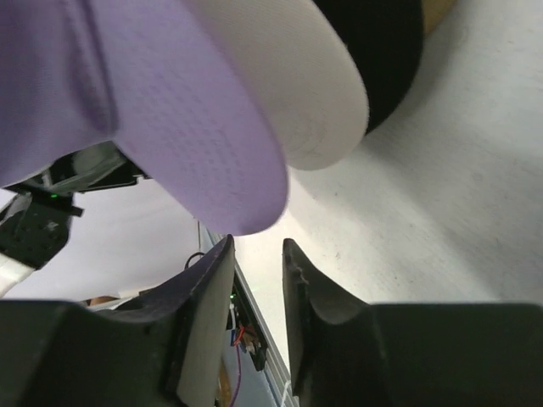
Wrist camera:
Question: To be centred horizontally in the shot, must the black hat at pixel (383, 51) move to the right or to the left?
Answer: left

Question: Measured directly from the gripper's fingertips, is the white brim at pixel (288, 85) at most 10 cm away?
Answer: yes

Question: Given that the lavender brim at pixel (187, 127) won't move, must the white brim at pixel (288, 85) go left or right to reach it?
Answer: left

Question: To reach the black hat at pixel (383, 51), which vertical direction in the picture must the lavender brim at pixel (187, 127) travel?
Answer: up

